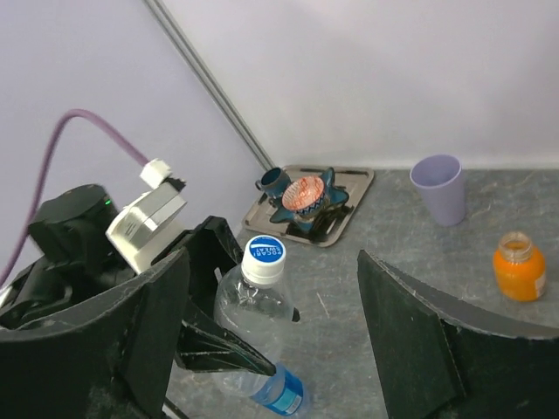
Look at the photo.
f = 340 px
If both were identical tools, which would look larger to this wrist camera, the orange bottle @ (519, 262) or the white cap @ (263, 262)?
the white cap
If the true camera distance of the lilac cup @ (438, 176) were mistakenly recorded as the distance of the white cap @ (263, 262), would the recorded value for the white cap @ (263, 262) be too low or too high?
too high
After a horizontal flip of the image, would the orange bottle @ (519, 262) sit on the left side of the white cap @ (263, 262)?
yes
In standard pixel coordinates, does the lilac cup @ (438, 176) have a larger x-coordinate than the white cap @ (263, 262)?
yes
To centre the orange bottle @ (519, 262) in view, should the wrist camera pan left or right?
right
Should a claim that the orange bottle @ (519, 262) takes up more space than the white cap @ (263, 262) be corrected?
no
